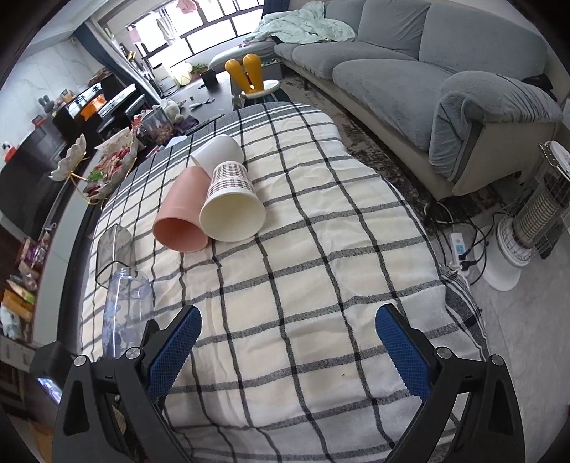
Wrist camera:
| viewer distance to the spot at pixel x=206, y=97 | 90 centimeters. |
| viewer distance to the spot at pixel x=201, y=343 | 21 centimeters. |
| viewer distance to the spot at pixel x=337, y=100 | 100 centimeters. |
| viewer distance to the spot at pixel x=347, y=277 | 21 centimeters. |
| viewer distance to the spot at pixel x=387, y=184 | 25 centimeters. |
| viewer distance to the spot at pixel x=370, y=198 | 25 centimeters. |
